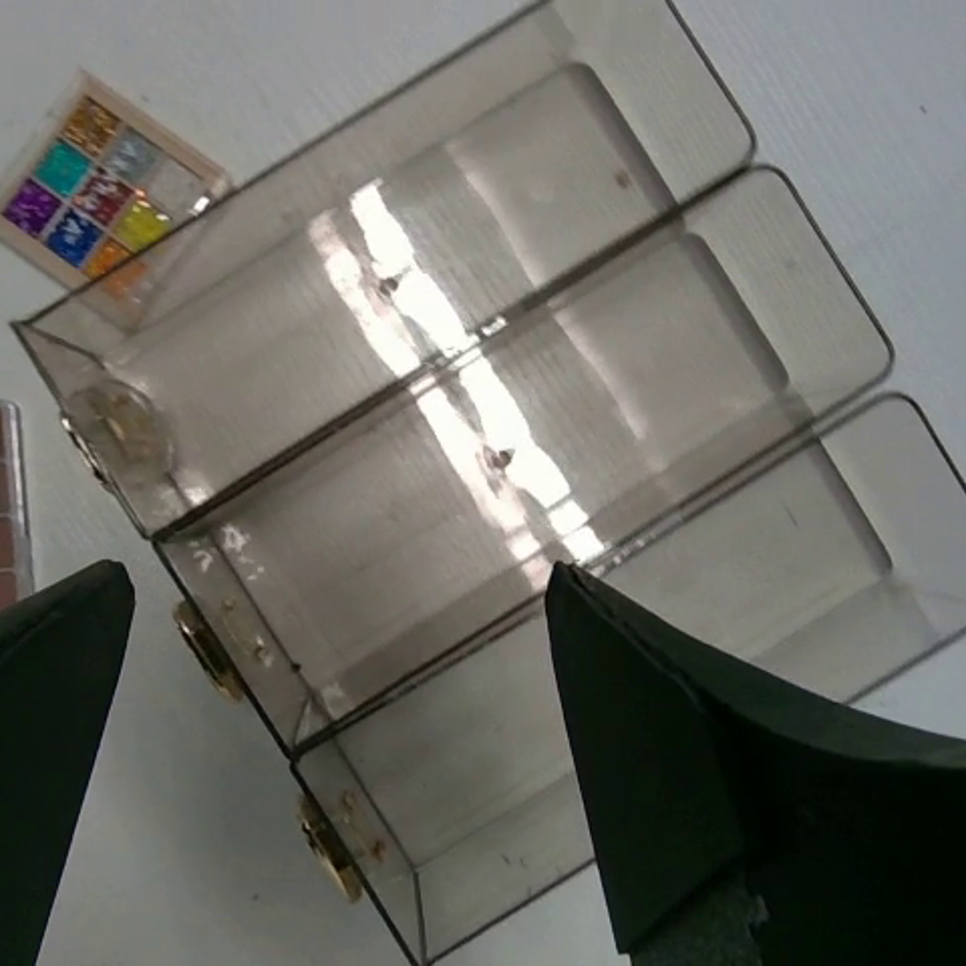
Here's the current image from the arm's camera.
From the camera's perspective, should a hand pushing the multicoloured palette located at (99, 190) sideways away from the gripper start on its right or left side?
Right
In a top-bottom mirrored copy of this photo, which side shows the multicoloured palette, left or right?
Left
